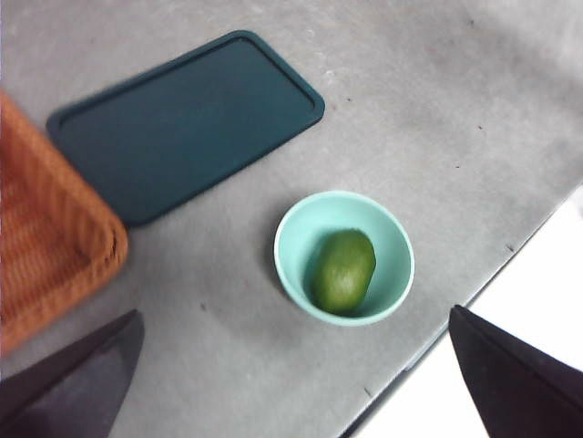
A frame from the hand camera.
Query: How far do the fingertips need to slide left or right to match up with the bowl near [297, 232]? Use mm.
Result: 2 mm left
Query: In order to align with the avocado near [342, 270], should the arm translate left or right?
(1) right
(2) left
Result: 1
Query: By how much should the gripper move forward to bring its tips level with the avocado near [342, 270]?
(1) 209 mm
(2) 372 mm
Result: 1
Query: What's the approach distance from the fingertips to the bowl near [297, 232]?
(1) 567 mm
(2) 252 mm
(3) 378 mm
(4) 168 mm
Result: 2
